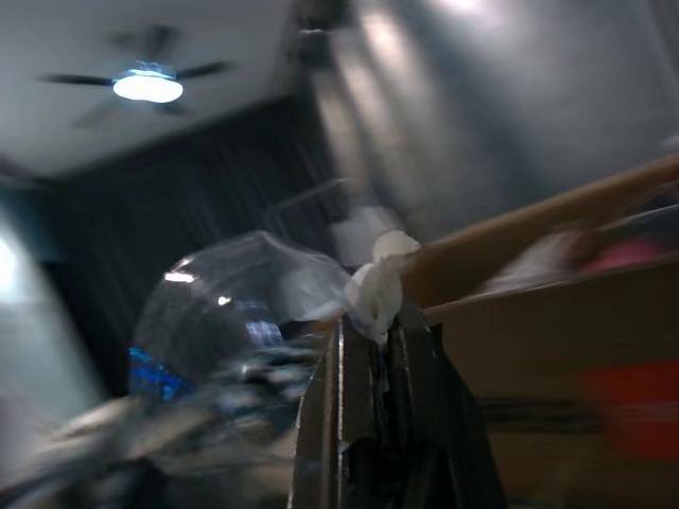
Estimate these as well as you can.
> I want to know how far the spot at pixel (311, 409) is from the spot at pixel (327, 375). Measure in inches. Just the number.
0.3
> I want to know how far the spot at pixel (313, 425) is from the crumpled white scrap at (382, 280). Measure in inches. Just the number.
1.3
> I want to know how far the spot at pixel (385, 376) is from the spot at pixel (344, 420). Measure in inches. Just the number.
0.5
> I want to know how far the spot at pixel (445, 358) is from the spot at pixel (379, 270). Measure in inches. Just the number.
0.9
> How far back from the lens is the crumpled white scrap at (382, 280)? Measure in inches. Just the number.
3.7
> What is the depth value of the spot at pixel (344, 420)? Measure in inches. Just the number.
2.8
